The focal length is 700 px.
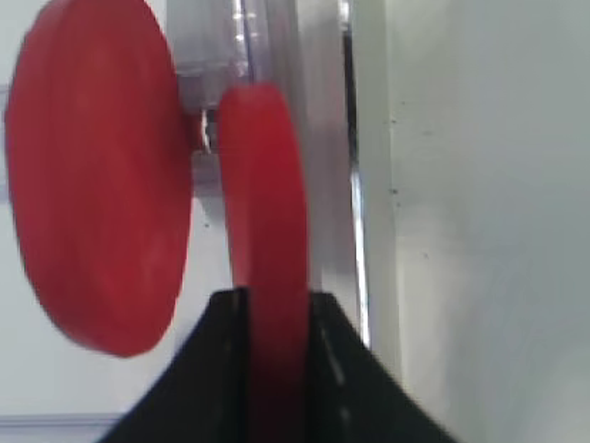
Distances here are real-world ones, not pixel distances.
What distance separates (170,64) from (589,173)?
11.3cm

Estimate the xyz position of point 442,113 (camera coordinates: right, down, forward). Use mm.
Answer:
(39, -29, 185)

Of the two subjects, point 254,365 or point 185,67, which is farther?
point 185,67

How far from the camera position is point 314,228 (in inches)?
7.96

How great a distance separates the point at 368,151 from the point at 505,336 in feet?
0.228

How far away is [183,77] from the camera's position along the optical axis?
186mm

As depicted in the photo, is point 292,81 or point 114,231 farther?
point 292,81

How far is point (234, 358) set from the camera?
0.311 feet

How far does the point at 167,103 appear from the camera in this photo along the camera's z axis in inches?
6.73

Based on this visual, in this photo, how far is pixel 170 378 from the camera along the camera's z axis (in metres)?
0.089

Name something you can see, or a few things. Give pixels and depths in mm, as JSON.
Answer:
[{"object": "tray", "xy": [525, 136], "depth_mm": 185}, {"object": "edge-on tomato slice", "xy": [265, 275], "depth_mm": 99}]

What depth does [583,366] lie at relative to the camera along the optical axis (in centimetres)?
21.2

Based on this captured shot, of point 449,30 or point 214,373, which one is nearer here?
point 214,373

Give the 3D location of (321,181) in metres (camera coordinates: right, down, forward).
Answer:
(0.007, -0.011, 0.196)

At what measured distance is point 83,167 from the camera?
0.122 metres

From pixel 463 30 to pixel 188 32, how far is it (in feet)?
0.234

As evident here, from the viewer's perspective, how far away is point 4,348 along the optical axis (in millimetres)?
232

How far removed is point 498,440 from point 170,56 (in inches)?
6.05
